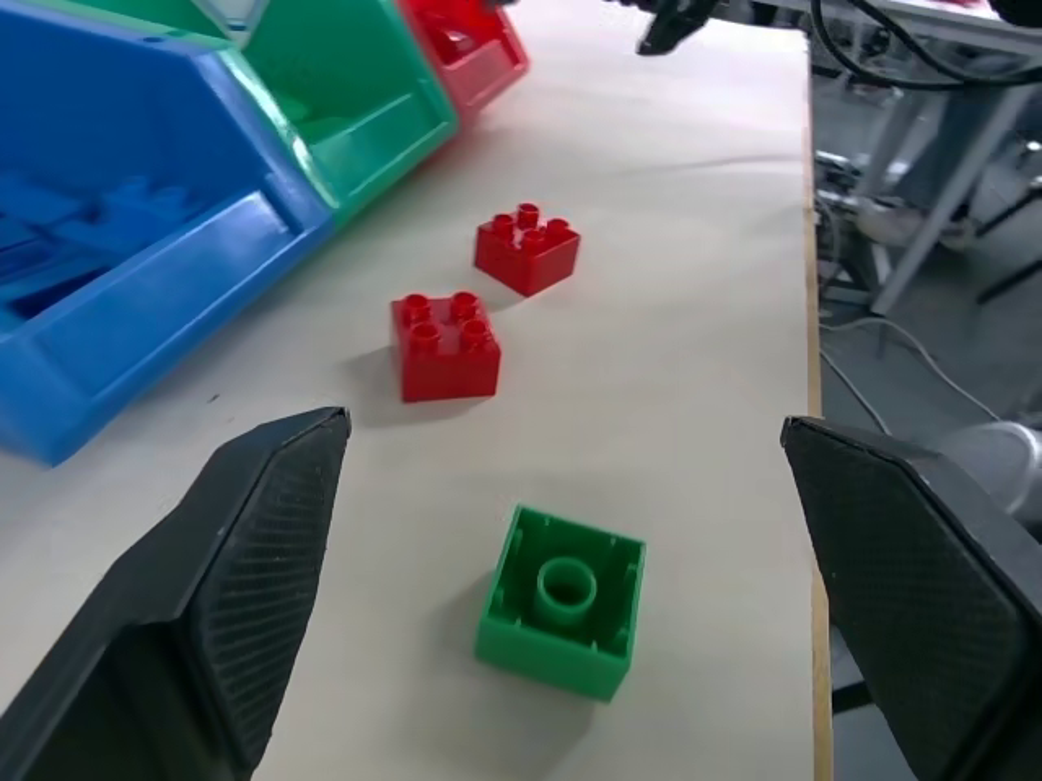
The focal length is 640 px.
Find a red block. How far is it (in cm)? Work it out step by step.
Pixel: (446, 342)
Edge pixels: (397, 349), (496, 342)
Size in the image = sqrt((496 - 397)^2 + (349 - 342)^2) = 99 px
Real size ≈ 3.2 cm
Depth = focal length * real size / size in the image = 640 * 3.2 / 99 = 20.7 cm
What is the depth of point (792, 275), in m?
0.291
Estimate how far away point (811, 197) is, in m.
0.359
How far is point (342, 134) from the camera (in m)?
0.249
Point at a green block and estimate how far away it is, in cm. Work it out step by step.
Pixel: (559, 617)
Edge pixels: (543, 681), (590, 527)
Size in the image = sqrt((590 - 543)^2 + (681 - 527)^2) = 161 px
Real size ≈ 3.5 cm
Depth = focal length * real size / size in the image = 640 * 3.5 / 161 = 13.9 cm
